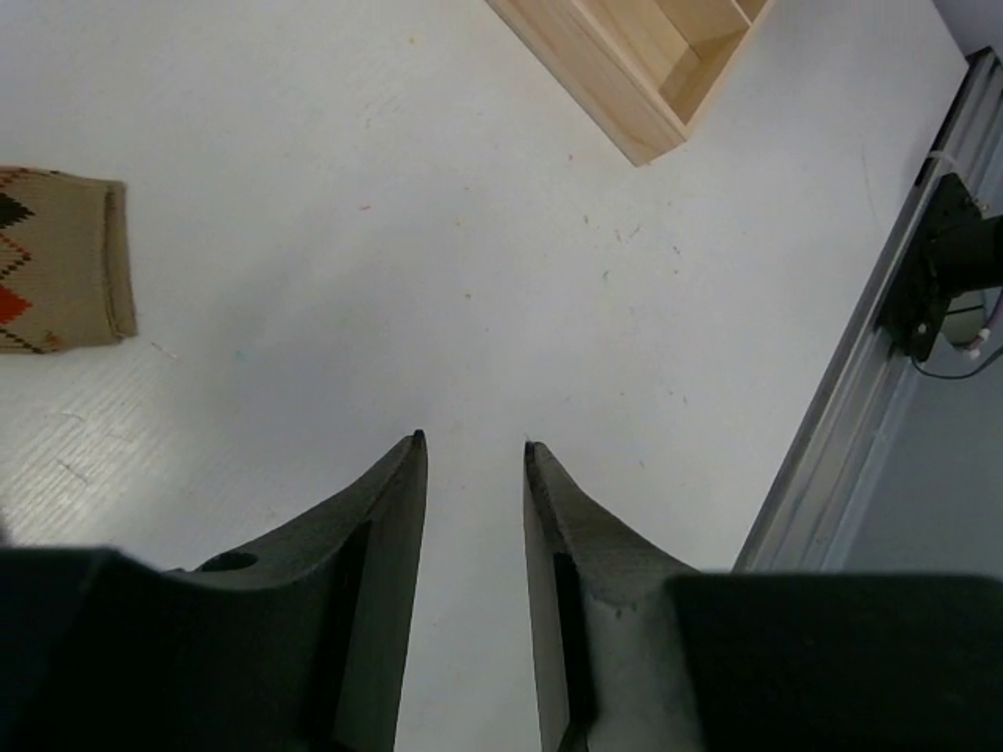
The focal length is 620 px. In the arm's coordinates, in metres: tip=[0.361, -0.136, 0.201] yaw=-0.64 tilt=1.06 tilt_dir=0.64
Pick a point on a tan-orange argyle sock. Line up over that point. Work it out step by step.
Tan-orange argyle sock: pixel (55, 260)
Going straight down, the gripper lands at: (324, 447)
Error right in the picture ~ -0.119 m
Error up in the picture ~ 0.077 m
Picture right, in the arm's axes = (cos(yaw), sin(yaw)) = (cos(-0.64), sin(-0.64)) = (0.802, -0.597)
Picture up, in the arm's axes = (-sin(yaw), cos(yaw)) = (0.597, 0.802)
Move = error right * picture right + error up * picture up = -0.119 * (0.802, -0.597) + 0.077 * (0.597, 0.802) = (-0.049, 0.133) m
Target = tip + move = (0.361, -0.136) + (-0.049, 0.133) = (0.312, -0.003) m
Distance to move = sqrt((-0.049)**2 + 0.133**2) = 0.142 m
Lined up to begin with (within 0.02 m)? 0.142 >= 0.02, so no
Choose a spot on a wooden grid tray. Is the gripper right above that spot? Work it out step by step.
Wooden grid tray: pixel (627, 63)
Going straight down, the gripper lands at: (324, 447)
Error right in the picture ~ 0.154 m
Error up in the picture ~ 0.224 m
Picture right, in the arm's axes = (cos(yaw), sin(yaw)) = (cos(-0.64), sin(-0.64)) = (0.802, -0.597)
Picture up, in the arm's axes = (-sin(yaw), cos(yaw)) = (0.597, 0.802)
Move = error right * picture right + error up * picture up = 0.154 * (0.802, -0.597) + 0.224 * (0.597, 0.802) = (0.257, 0.088) m
Target = tip + move = (0.361, -0.136) + (0.257, 0.088) = (0.618, -0.048) m
Distance to move = sqrt(0.257**2 + 0.088**2) = 0.272 m
Lined up (within 0.02 m)? 0.272 >= 0.02, so no
